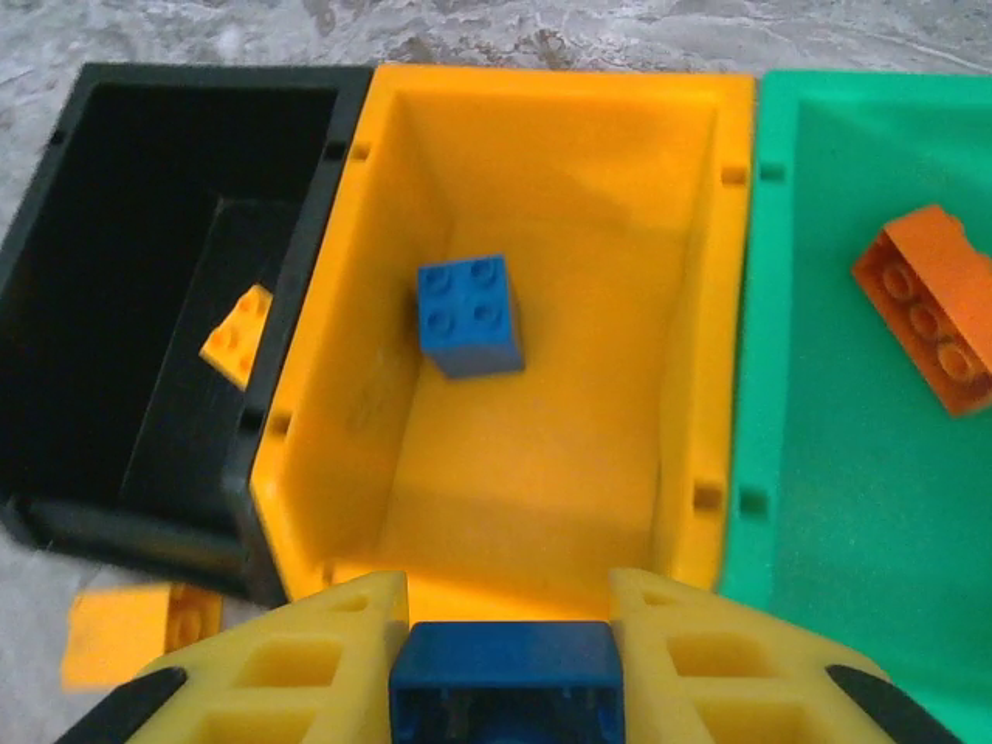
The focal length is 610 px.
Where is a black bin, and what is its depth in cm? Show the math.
Pixel: (93, 233)
Opposite edges: (119, 564), (202, 69)
Size in the image = √((202 − 119)² + (564 − 69)²) = 502 px
True size ≈ 18.1 cm
Distance = focal length × true size / size in the image = 610 × 18.1 / 502 = 22.0 cm
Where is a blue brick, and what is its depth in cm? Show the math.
Pixel: (506, 693)
Opposite edges: (391, 682), (622, 682)
Size in the image = 622 − 391 = 231 px
True size ≈ 2.5 cm
Distance = focal length × true size / size in the image = 610 × 2.5 / 231 = 6.6 cm
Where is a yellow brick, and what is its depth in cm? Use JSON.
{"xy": [241, 334], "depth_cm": 22.2}
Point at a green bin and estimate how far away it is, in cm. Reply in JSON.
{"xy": [837, 496], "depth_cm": 20.5}
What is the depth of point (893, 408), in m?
0.21
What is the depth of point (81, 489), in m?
0.24
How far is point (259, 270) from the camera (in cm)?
27.8
